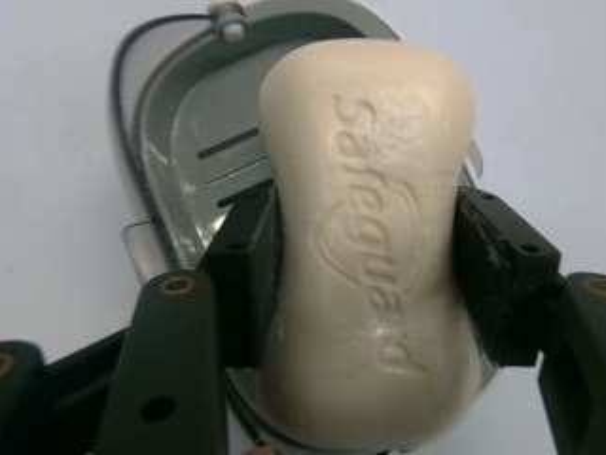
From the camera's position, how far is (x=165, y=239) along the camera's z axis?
11.5cm

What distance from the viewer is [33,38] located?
152 mm

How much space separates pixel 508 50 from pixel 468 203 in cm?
11.8

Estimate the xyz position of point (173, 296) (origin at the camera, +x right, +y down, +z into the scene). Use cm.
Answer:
(-2.2, 1.2, 7.1)

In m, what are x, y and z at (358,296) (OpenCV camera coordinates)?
(0.011, 0.013, 0.078)

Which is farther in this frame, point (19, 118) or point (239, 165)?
point (19, 118)

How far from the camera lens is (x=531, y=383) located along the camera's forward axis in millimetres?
151

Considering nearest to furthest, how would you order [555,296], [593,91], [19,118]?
[555,296] → [19,118] → [593,91]

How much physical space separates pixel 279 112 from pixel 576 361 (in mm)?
69

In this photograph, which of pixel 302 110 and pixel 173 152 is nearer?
pixel 302 110

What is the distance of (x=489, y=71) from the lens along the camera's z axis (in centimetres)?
16.7

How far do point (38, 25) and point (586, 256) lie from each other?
0.744ft

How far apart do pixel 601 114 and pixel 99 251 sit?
8.27 inches

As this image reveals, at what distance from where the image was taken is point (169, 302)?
0.228 ft

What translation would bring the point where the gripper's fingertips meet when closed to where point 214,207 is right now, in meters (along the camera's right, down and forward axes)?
(-0.040, -0.001, 0.019)

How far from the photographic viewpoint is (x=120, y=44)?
152 millimetres

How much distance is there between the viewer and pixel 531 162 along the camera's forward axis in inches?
6.44

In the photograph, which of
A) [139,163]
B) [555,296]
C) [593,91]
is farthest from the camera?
[593,91]

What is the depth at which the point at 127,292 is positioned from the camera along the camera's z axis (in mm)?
144

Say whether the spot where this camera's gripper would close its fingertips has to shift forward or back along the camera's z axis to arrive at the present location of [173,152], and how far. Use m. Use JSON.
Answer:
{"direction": "forward", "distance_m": 0.018}

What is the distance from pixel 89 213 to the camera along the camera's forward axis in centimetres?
14.6

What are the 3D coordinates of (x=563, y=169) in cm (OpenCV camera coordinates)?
(11.1, -2.5, 16.5)

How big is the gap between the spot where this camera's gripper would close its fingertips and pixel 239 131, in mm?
46

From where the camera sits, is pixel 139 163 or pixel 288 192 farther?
pixel 139 163

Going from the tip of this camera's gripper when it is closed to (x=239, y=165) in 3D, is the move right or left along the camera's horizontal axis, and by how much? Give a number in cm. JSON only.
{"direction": "left", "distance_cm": 3.3}
